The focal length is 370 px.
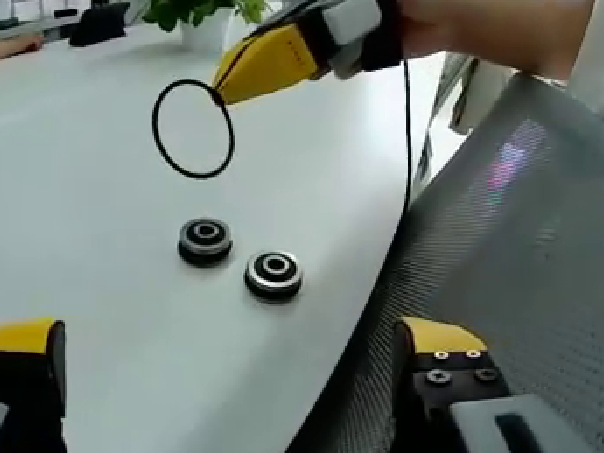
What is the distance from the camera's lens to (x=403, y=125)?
600 mm

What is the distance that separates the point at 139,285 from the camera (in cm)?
26.0

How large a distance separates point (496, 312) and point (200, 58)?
84.2 cm

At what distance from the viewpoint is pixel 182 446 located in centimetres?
17.5

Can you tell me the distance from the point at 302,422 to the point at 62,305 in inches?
7.26

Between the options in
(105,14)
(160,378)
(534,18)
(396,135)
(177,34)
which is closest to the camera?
(160,378)

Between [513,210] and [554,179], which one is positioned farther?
[513,210]

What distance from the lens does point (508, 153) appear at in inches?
10.98

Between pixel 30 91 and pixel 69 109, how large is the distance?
0.165 metres

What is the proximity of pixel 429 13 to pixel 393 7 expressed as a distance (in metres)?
0.053

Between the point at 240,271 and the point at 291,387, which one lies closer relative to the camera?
the point at 291,387

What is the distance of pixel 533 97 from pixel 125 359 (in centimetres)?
37.4

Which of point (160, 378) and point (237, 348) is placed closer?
point (160, 378)

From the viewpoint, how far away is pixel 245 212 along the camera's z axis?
13.85 inches

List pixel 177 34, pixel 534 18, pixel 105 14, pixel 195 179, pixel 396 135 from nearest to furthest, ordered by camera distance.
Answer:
pixel 534 18, pixel 195 179, pixel 396 135, pixel 105 14, pixel 177 34

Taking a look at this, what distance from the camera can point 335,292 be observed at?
0.944ft

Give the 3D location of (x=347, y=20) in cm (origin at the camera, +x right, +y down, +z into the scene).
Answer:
(2.5, -9.9, 16.1)

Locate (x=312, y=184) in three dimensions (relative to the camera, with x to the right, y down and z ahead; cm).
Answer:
(1.2, -4.6, 40.9)

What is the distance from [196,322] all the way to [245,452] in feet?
0.327

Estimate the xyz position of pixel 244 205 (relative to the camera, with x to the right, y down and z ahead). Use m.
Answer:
(-0.057, -0.020, 0.361)

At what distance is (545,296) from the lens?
6.91 inches

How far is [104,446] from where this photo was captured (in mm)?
161

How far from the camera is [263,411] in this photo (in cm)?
20.3
